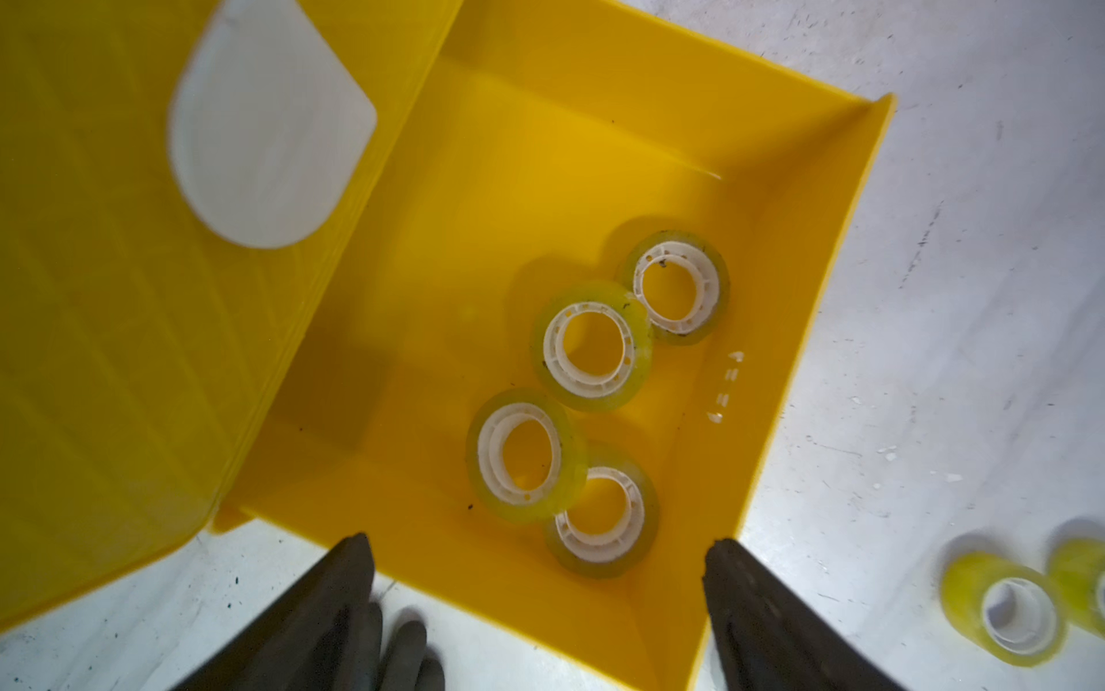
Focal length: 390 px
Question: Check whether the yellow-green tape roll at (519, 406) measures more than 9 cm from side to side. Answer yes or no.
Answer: No.

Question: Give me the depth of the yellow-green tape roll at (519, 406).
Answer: Approximately 15.5 cm.

